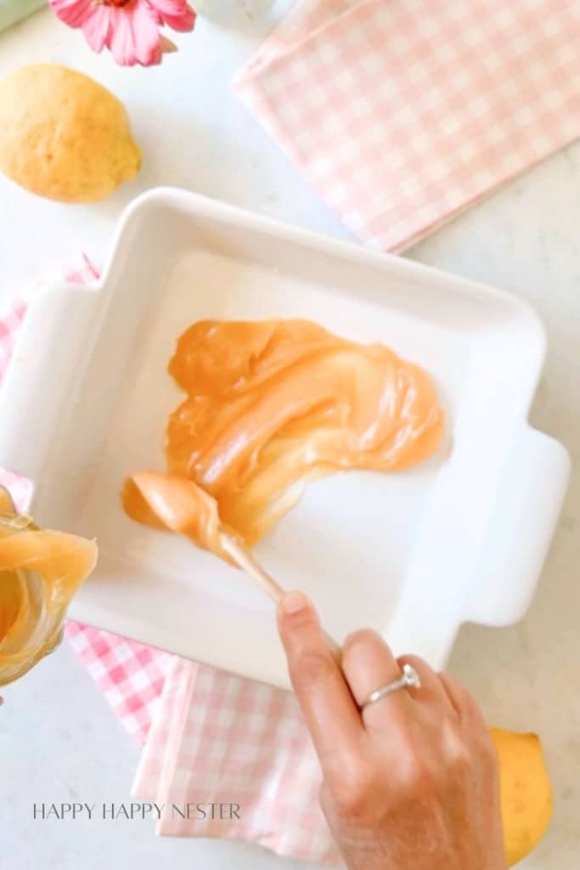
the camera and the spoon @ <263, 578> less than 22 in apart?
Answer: No.
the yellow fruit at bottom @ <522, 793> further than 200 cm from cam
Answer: No.
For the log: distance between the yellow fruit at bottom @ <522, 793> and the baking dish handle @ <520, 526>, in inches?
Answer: 6.0 in.
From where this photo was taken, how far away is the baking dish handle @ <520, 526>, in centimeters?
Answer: 73.4 cm.
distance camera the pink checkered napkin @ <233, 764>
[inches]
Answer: 30.8 in.
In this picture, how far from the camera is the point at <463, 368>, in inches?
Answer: 31.5 in.
